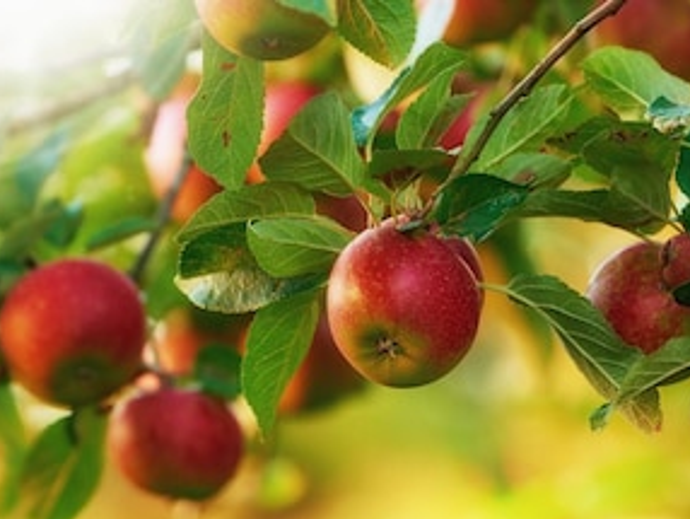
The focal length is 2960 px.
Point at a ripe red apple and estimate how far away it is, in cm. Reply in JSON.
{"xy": [404, 305], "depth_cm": 121.2}
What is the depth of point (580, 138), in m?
1.275
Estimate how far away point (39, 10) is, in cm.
182.3
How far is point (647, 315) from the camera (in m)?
1.272
